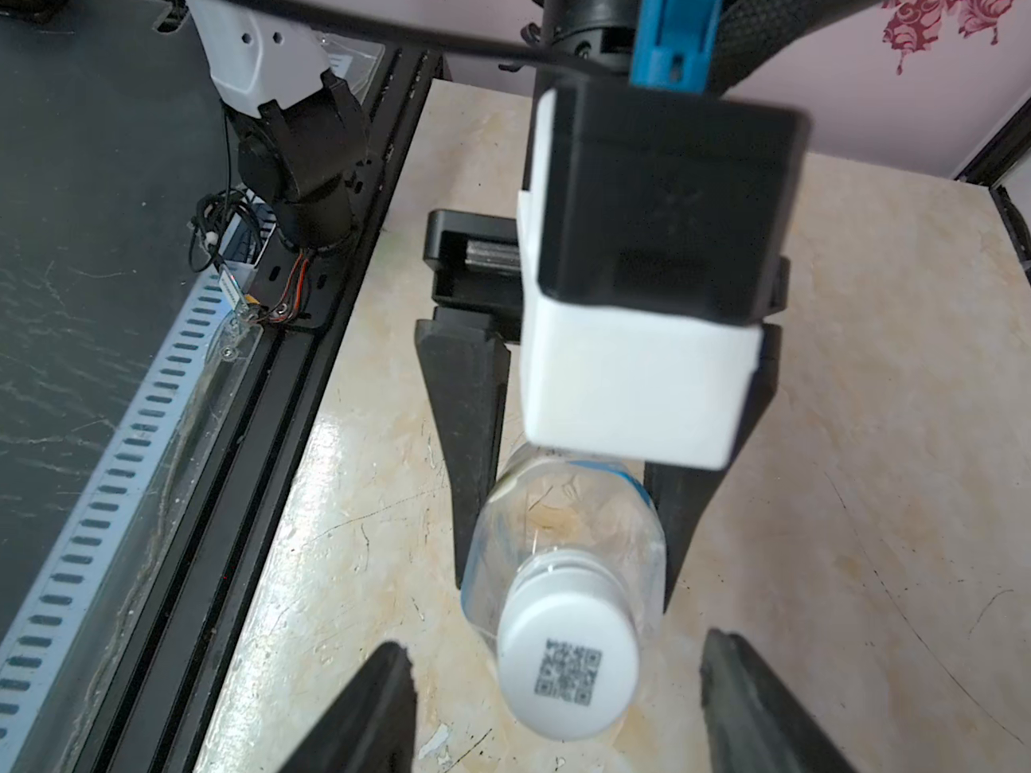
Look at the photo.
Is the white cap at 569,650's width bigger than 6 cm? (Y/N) N
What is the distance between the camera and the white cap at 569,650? 0.108 m
